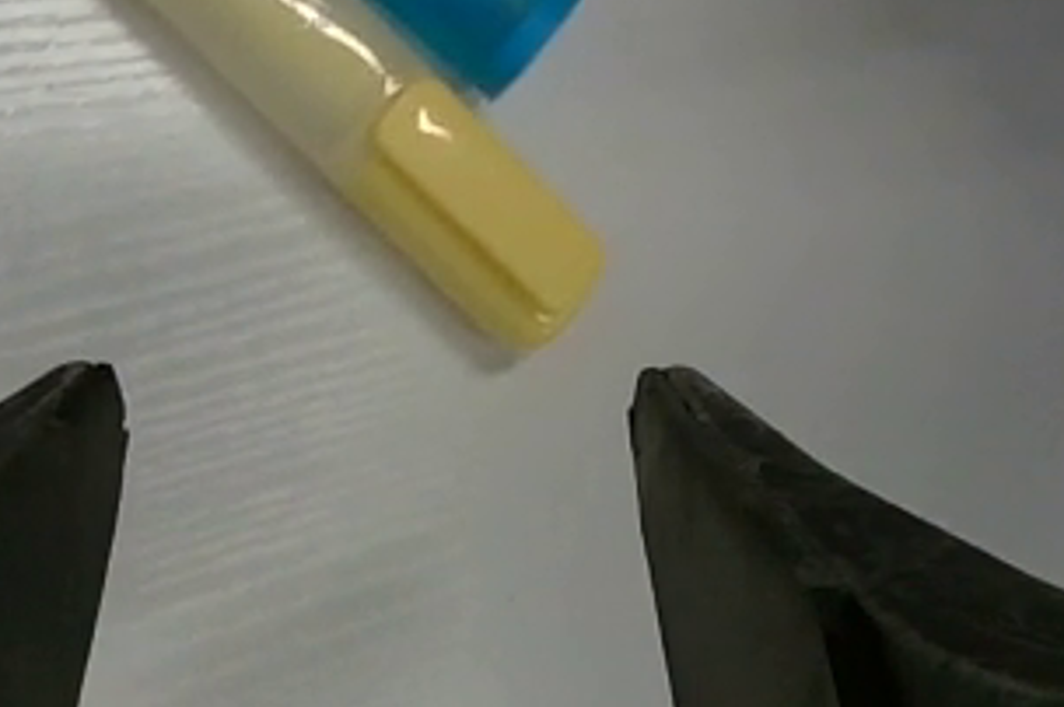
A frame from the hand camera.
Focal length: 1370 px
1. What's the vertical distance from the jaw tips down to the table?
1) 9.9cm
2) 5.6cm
2
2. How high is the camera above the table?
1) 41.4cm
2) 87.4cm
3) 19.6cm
3
